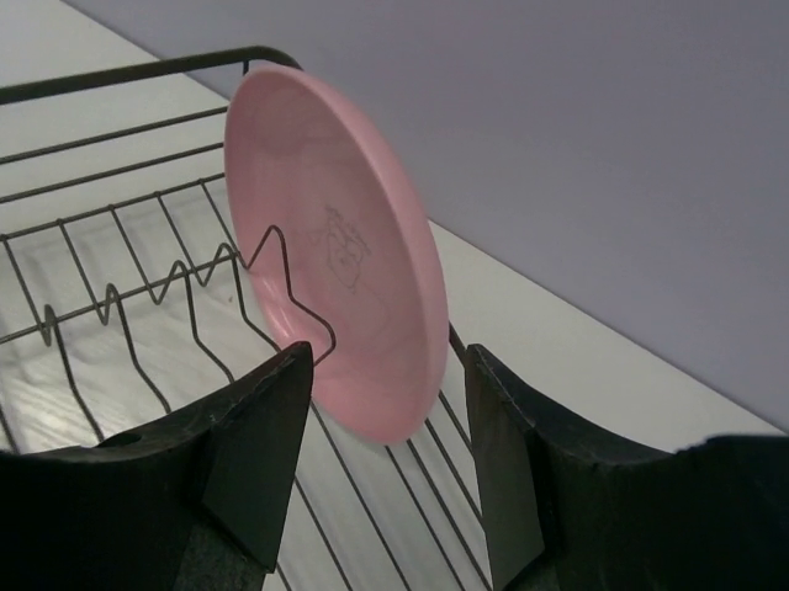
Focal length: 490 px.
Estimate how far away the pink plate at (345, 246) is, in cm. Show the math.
Physical span ≈ 17.7 cm
Edges: (266, 66), (410, 436)
Apparent span = √((410 − 266)² + (436 − 66)²) = 397 px
Distance = focal length × physical span / apparent span = 490 × 17.7 / 397 = 21.8 cm
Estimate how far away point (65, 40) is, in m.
0.366
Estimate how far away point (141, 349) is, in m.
0.312
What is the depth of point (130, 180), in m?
0.347
